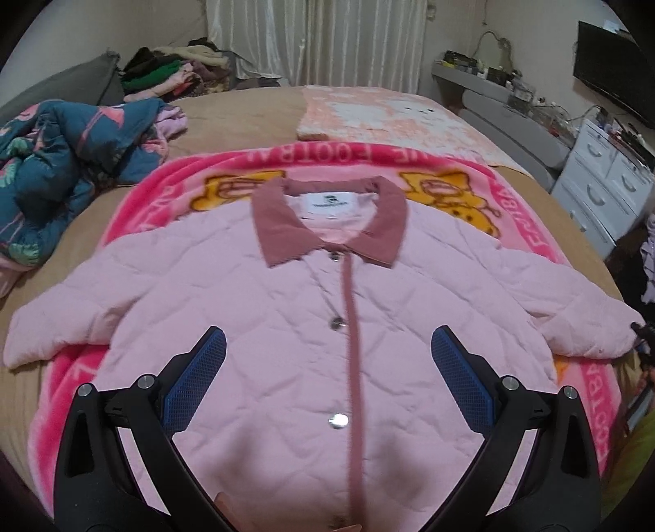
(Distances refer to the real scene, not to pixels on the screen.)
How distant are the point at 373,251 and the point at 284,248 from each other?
0.369ft

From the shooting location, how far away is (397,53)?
1.82 m

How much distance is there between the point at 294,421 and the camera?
0.604ft

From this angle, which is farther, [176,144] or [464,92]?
[464,92]

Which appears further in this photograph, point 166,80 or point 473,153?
point 166,80

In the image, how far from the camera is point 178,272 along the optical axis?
0.920 feet

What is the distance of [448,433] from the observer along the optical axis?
169 millimetres

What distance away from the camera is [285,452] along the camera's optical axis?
6.42 inches

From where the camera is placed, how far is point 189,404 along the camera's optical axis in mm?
69

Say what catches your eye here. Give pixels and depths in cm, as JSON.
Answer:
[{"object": "bed", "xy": [245, 107], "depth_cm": 92.1}, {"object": "collar", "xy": [327, 221], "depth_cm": 36.3}, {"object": "pink blanket", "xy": [135, 196], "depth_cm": 41.0}]

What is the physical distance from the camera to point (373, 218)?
0.35 m

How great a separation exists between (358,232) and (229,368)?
23.6 centimetres

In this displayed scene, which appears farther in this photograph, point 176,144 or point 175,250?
point 176,144

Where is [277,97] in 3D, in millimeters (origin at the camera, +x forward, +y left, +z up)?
(1024, 240, 792)

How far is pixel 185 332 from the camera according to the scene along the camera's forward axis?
0.23 metres

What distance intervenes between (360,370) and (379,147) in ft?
1.53

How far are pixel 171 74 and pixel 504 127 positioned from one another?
2.40m

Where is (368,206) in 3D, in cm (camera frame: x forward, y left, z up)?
(38.0, -6.3, 8.5)
